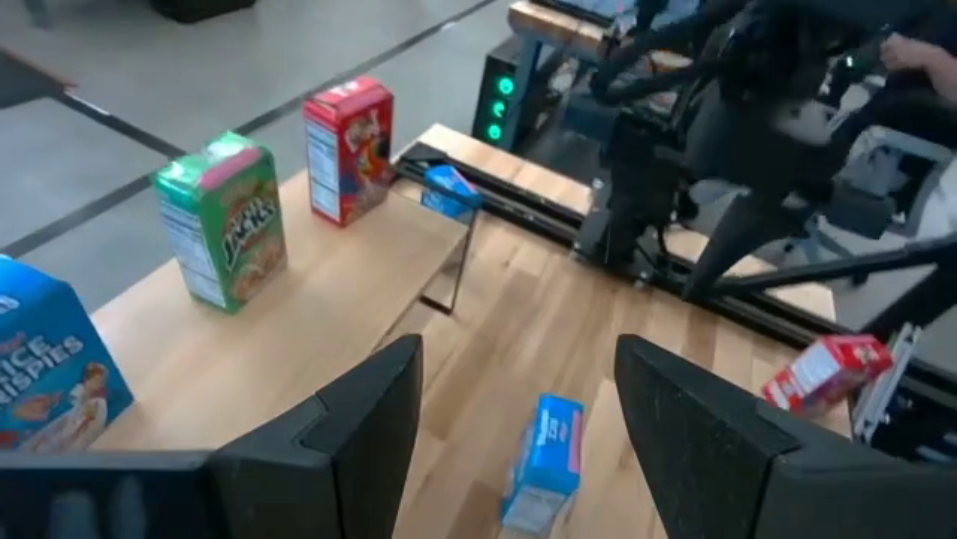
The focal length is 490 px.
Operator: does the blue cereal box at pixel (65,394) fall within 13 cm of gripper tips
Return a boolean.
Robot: False
